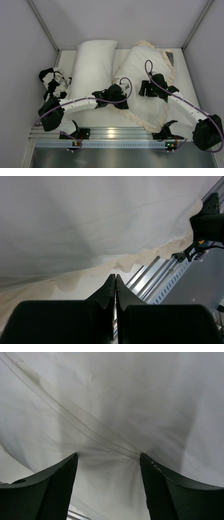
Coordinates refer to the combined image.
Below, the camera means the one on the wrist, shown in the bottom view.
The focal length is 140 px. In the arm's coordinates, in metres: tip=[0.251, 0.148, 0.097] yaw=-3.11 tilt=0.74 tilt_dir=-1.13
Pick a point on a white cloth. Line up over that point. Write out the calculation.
White cloth: pixel (109, 422)
Where the gripper would land: (110, 453)
Gap right in the image ≈ 0.001 m
Gap up in the image ≈ 0.037 m
Image right, in the arm's axes = (cos(yaw), sin(yaw)) = (cos(-3.11), sin(-3.11)) = (-1.000, -0.032)
Image up, in the arm's axes = (-sin(yaw), cos(yaw)) = (0.032, -1.000)
Move = gap right × image right + gap up × image up = 0.001 × (-1.000, -0.032) + 0.037 × (0.032, -1.000) = (0.000, -0.037) m
Goal = tip + move = (0.251, 0.148) + (0.000, -0.037) = (0.251, 0.111) m
Length of the move = √(0.000² + (-0.037)²) = 0.037 m
Lined up before the move (within 0.02 m)? 0.037 ≥ 0.02, so no
